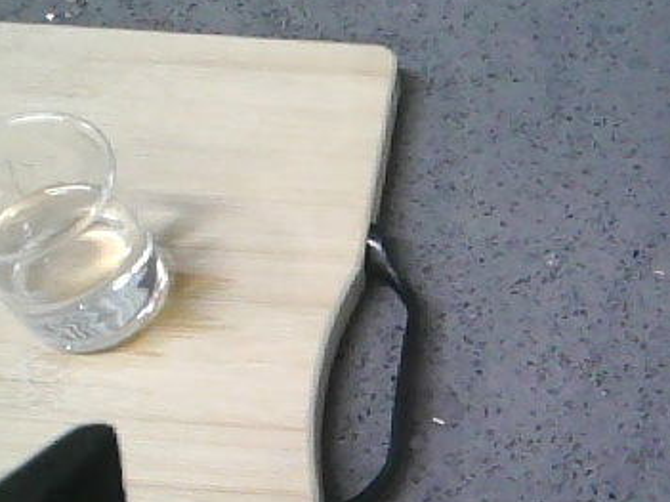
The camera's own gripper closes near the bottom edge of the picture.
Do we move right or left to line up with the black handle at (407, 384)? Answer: left
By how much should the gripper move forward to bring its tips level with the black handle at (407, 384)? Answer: 6.4 inches
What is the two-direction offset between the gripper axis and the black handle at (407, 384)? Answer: left 0.8 inches / down 3.1 inches
